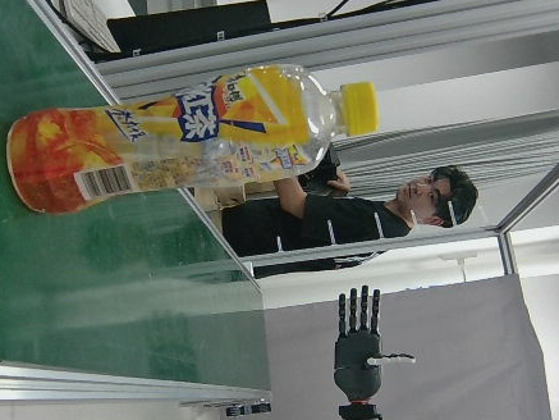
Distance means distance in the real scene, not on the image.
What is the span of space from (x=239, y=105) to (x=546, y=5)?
1.767ft

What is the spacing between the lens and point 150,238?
0.620 m

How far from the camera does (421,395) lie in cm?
174.2

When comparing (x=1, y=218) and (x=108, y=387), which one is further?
(x=108, y=387)

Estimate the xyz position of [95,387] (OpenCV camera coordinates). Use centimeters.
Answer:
(-14.2, 13.6, 44.0)

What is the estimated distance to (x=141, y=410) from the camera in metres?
1.098

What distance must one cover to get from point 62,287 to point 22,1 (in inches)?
7.53

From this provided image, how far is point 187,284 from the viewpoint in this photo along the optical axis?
0.771m

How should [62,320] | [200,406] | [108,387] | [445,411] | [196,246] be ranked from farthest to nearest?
[445,411]
[200,406]
[196,246]
[108,387]
[62,320]

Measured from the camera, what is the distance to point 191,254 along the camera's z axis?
81.9cm

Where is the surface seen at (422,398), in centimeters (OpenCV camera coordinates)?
(41.7, 55.2, 173.9)

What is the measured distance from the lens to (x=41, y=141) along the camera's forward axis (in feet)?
1.097

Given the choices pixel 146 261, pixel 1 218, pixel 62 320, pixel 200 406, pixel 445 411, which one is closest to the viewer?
pixel 1 218

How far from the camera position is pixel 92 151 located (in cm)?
34.3

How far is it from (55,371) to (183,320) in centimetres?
35.8

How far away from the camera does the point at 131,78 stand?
0.710 meters

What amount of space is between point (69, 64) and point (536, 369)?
1.662 metres

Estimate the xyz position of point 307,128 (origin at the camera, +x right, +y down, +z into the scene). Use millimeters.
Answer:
(16, -46, 341)

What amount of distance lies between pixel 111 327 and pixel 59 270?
0.351 ft

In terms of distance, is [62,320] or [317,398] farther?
[317,398]

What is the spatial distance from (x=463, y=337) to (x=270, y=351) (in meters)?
0.576

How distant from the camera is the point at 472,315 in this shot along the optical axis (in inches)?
70.40

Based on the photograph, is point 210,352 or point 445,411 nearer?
point 210,352
